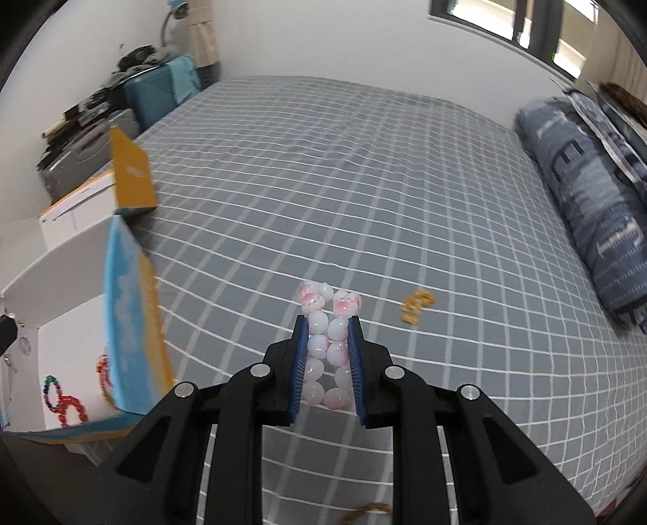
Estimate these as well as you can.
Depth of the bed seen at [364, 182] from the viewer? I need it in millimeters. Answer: 483 mm
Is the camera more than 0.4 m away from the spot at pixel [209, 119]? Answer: Yep
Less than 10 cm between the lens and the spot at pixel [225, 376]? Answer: Nope
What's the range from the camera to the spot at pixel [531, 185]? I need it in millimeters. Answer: 571 mm
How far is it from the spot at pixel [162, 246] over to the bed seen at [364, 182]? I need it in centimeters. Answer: 39.7 cm
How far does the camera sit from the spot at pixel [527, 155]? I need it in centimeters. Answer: 64.9 cm
